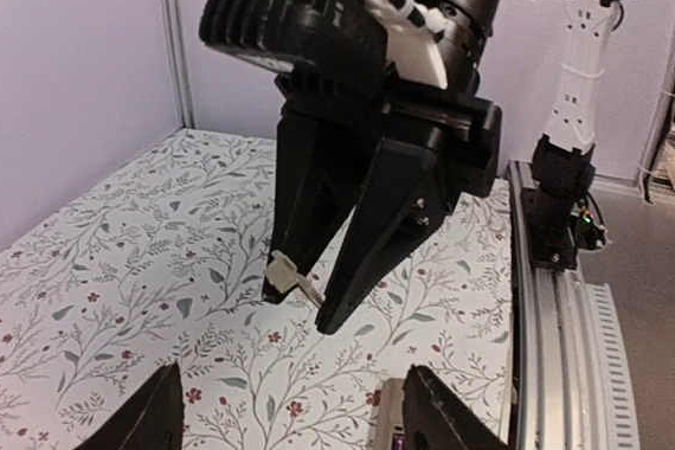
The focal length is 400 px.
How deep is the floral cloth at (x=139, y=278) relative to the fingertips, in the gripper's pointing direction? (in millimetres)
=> 319 mm
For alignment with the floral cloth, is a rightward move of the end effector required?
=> No
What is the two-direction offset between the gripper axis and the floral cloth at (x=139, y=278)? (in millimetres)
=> Left: 198 mm / down: 232 mm
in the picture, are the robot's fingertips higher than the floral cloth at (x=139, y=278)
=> No
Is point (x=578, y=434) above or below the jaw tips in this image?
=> Below
